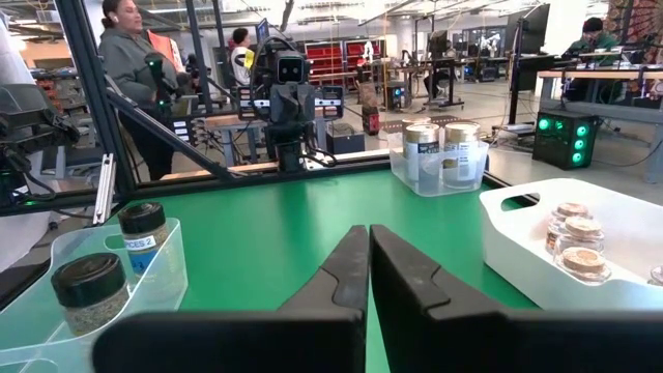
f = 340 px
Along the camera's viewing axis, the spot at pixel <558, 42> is 360.7 centimeters out.
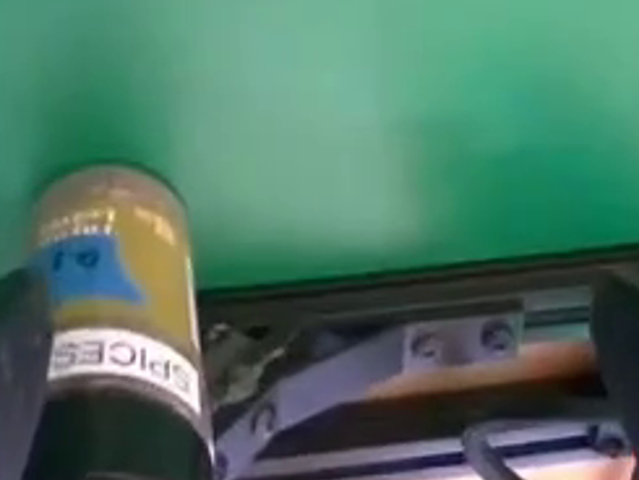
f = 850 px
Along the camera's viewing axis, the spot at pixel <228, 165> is 22.2 centimeters out.
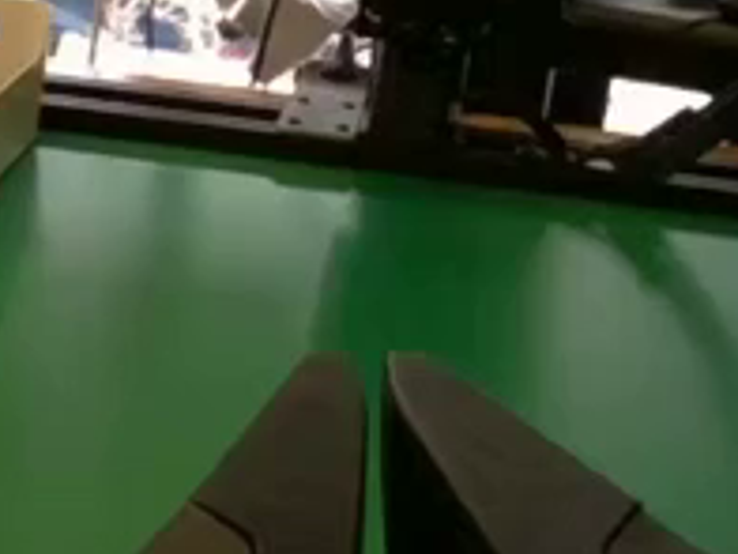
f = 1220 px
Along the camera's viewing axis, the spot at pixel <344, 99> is 81.6 centimeters out.
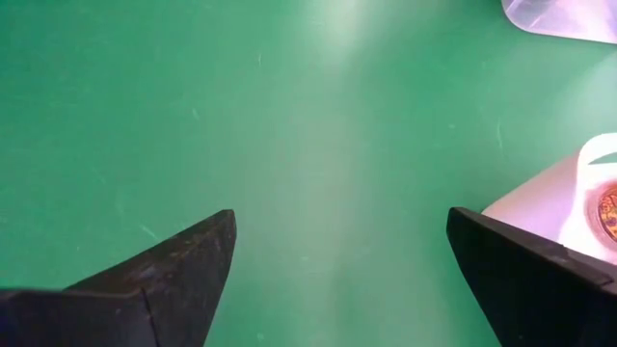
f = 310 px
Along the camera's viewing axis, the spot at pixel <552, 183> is 14.0 centimeters out.
